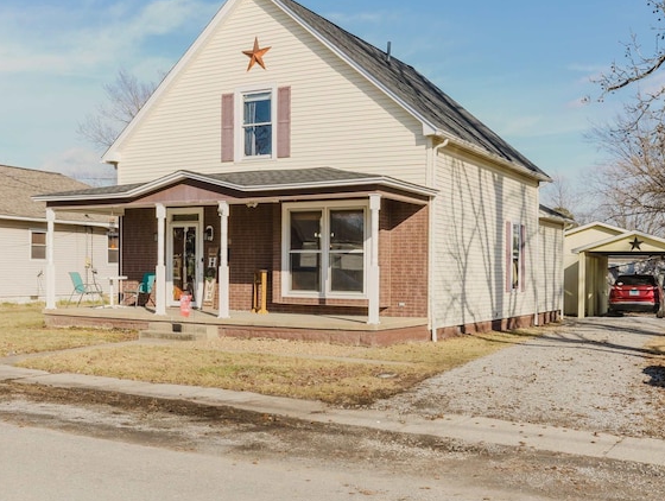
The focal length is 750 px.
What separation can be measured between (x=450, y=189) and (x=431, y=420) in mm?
9473

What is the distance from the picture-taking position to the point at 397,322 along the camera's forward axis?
52.7 feet

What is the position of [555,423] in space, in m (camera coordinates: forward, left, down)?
(8.79, -2.61, 2.02)

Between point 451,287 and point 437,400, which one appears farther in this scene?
point 451,287

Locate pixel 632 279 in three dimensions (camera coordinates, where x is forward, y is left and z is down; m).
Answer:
(27.40, -10.98, 1.06)

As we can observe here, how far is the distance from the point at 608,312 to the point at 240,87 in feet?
59.7

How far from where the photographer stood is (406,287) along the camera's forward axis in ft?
55.7

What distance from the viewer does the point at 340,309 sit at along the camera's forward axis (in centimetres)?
1736

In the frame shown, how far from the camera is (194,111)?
1999 cm

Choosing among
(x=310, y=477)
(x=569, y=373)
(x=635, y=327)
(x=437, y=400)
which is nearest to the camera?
(x=310, y=477)

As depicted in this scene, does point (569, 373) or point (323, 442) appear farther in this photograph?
point (569, 373)

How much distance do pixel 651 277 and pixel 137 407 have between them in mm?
22784

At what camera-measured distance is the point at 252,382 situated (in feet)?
37.0

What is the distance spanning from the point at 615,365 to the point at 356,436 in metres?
6.93

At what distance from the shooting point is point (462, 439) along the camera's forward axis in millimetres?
8005

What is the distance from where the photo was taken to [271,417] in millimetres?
9114

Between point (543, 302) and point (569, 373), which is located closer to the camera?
point (569, 373)

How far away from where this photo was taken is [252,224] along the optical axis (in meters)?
18.9

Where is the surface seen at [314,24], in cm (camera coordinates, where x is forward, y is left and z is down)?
(1839, 45, -552)

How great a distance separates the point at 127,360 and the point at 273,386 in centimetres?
355

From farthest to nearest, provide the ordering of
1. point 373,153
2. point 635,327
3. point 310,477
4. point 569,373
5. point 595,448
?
1. point 635,327
2. point 373,153
3. point 569,373
4. point 595,448
5. point 310,477

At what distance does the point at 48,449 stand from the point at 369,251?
33.0 feet

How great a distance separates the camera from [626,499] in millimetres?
5878
